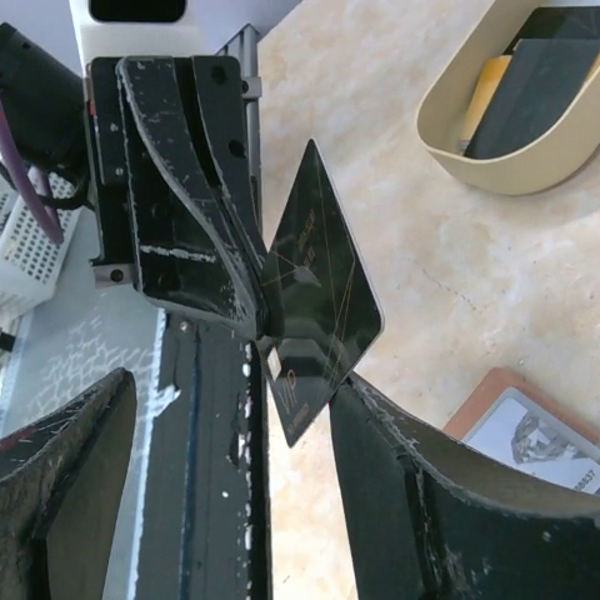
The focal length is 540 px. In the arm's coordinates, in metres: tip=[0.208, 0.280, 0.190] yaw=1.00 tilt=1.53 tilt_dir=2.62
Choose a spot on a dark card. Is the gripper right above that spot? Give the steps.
Dark card: at (318, 288)
Going straight down, the gripper lands at: (291, 409)
Offset right in the picture: about 0.031 m
Offset up in the picture: about 0.015 m
Picture right, in the arm's axes = (cos(yaw), sin(yaw)) = (cos(1.00), sin(1.00)) = (0.540, 0.841)
Picture up, in the arm's axes = (-sin(yaw), cos(yaw)) = (-0.841, 0.540)
Move = offset right * picture right + offset up * picture up = 0.031 * (0.540, 0.841) + 0.015 * (-0.841, 0.540) = (0.004, 0.034) m
Target = tip + move = (0.208, 0.280) + (0.004, 0.034) = (0.212, 0.314) m
Length of the move = sqrt(0.004^2 + 0.034^2) = 0.034 m
Lined up (within 0.02 m)? 0.034 >= 0.02, so no
